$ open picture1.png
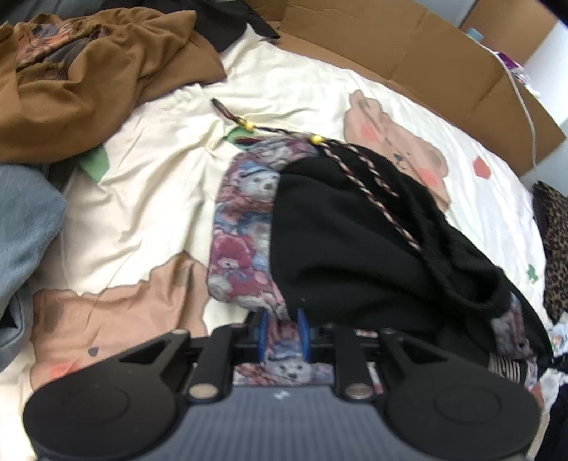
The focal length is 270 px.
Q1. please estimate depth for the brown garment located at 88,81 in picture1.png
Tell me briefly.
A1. About 0.188 m from the camera.

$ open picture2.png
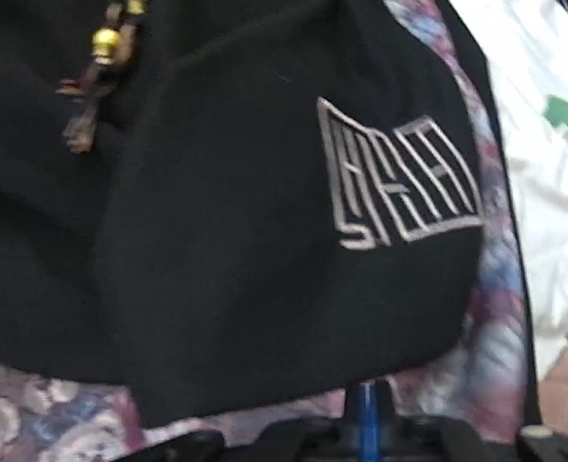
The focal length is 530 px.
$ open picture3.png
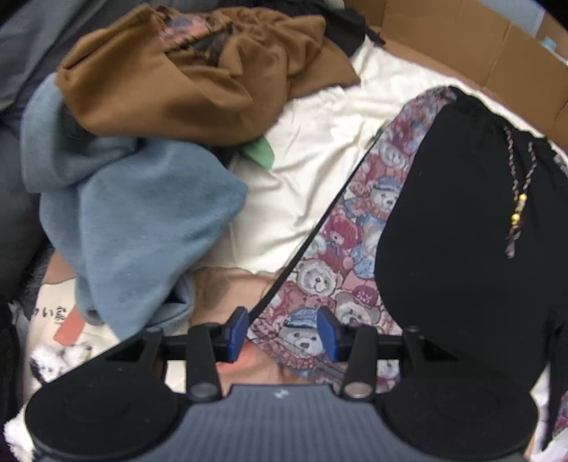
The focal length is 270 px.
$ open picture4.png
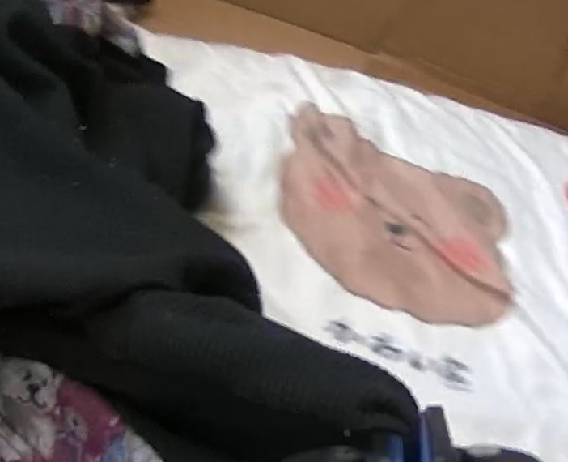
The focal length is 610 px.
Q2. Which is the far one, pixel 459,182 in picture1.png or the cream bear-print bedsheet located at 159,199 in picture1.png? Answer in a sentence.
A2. Pixel 459,182 in picture1.png is the farther one.

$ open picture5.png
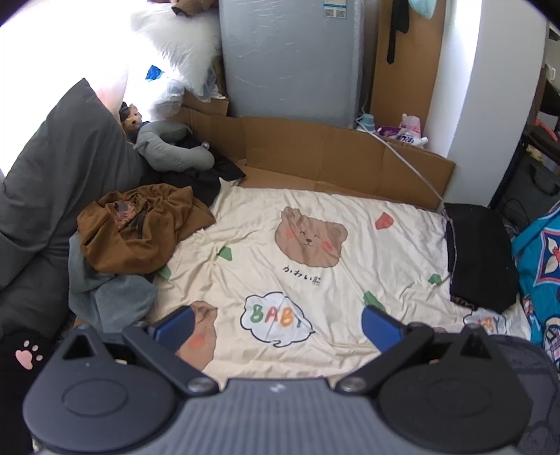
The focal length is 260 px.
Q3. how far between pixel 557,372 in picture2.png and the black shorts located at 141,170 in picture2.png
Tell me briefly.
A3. ~0.245 m

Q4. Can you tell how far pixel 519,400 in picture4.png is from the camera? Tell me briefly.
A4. Roughly 0.364 m from the viewpoint.

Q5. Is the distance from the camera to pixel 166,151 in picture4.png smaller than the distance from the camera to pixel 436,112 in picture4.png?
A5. yes

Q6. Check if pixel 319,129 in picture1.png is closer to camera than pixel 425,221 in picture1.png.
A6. no

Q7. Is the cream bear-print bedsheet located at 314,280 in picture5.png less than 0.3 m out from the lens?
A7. no

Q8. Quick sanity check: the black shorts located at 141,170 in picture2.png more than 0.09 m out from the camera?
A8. yes

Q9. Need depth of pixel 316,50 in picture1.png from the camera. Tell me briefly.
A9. Close to 0.492 m.

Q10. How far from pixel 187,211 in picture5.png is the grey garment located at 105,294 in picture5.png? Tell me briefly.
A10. Roughly 0.327 m in a straight line.

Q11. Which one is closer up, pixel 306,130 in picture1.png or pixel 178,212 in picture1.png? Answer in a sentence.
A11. Pixel 178,212 in picture1.png sits closer.

